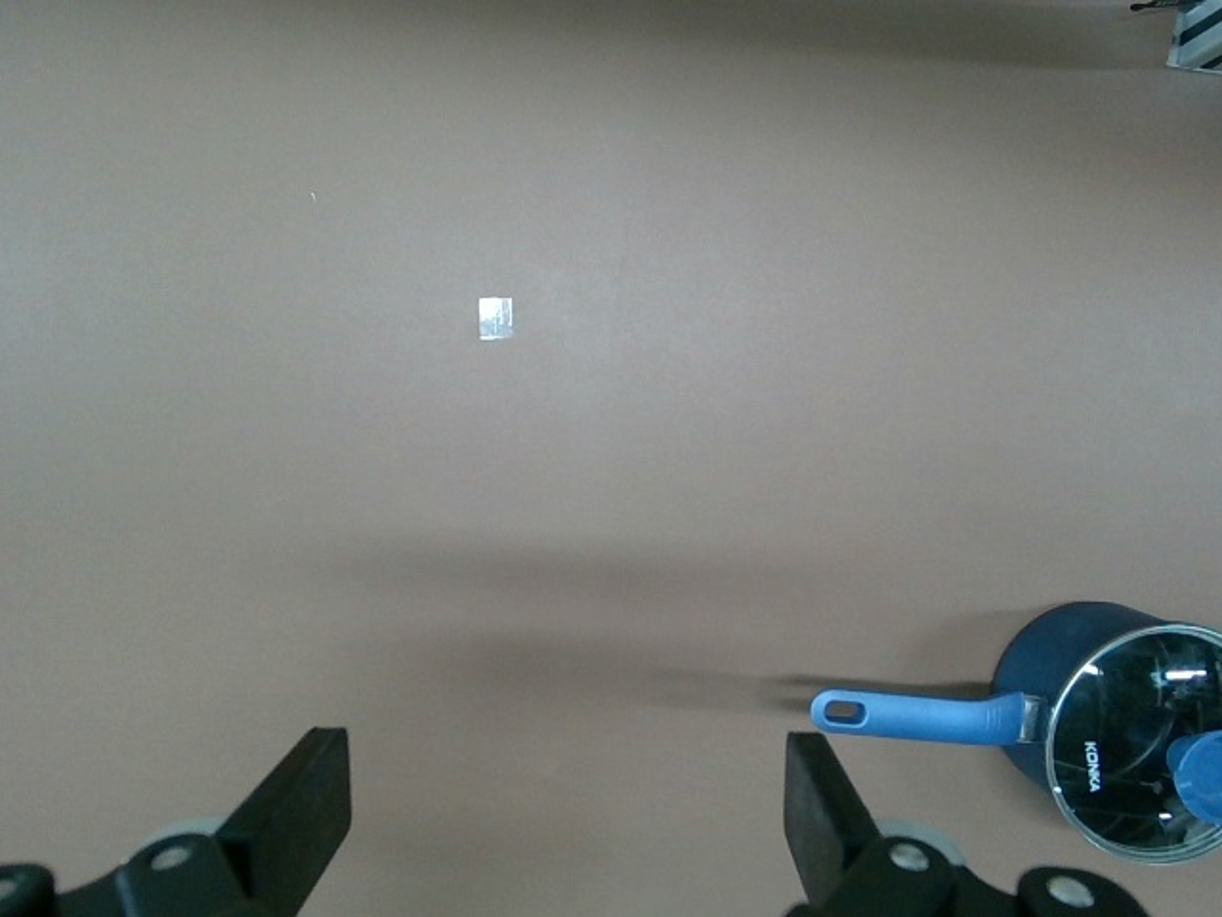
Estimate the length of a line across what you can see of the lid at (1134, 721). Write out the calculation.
Actual size ~ 15.3 cm
Edge pixels: (1134, 633), (1134, 856)
Size in pixels = 856 - 633 = 223 px
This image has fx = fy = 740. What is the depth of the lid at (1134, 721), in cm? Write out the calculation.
Distance = focal length * actual size / size in pixels = 740 * 15.3 / 223 = 50.8 cm
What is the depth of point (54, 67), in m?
0.524
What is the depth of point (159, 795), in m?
0.567
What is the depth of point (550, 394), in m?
0.556
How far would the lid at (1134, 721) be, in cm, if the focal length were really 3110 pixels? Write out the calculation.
Distance = focal length * actual size / size in pixels = 3110 * 15.3 / 223 = 213.4 cm
